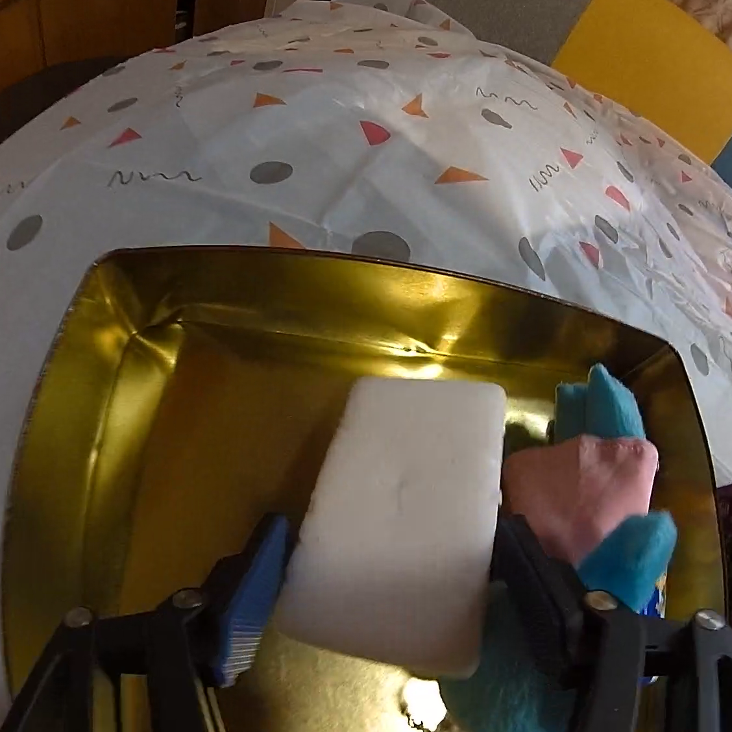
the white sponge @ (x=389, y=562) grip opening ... 5 cm
